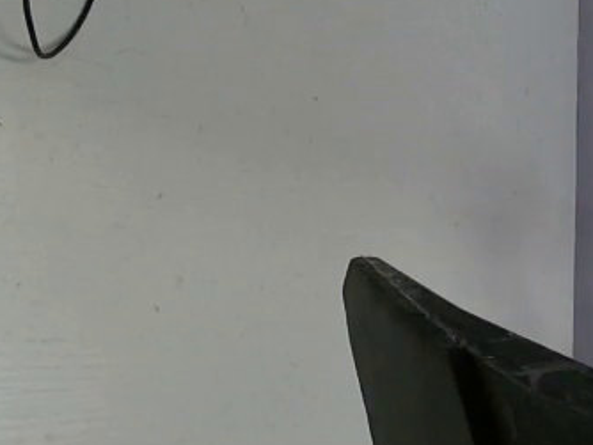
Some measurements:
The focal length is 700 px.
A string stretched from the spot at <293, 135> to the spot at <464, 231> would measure 0.25 meters.
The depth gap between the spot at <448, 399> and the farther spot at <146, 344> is 0.23 meters.
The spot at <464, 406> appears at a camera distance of 0.09 meters.
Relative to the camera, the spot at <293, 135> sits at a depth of 0.43 meters.
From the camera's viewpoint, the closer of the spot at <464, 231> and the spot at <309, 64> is the spot at <309, 64>.
